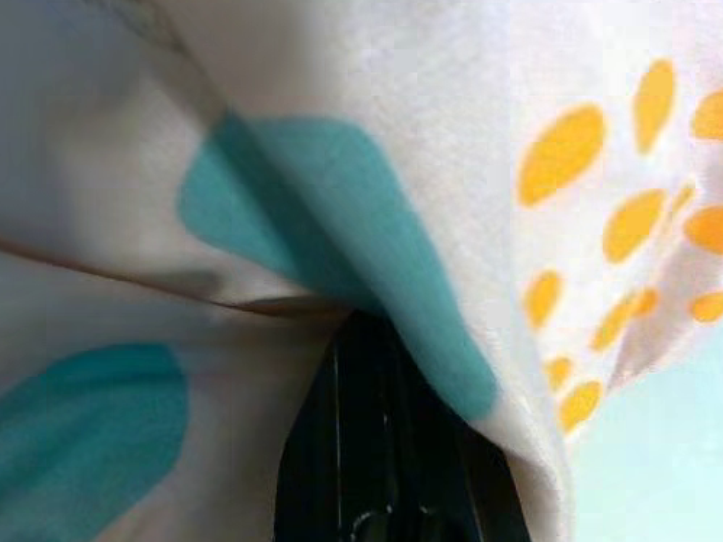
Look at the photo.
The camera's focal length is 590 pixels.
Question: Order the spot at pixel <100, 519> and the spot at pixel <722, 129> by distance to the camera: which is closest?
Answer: the spot at pixel <100, 519>

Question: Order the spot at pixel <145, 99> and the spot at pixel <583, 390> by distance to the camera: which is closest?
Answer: the spot at pixel <145, 99>

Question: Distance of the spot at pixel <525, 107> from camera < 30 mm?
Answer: no

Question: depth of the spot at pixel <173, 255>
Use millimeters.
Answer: approximately 75 mm

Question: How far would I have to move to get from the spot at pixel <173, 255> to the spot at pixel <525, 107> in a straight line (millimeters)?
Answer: approximately 48 mm

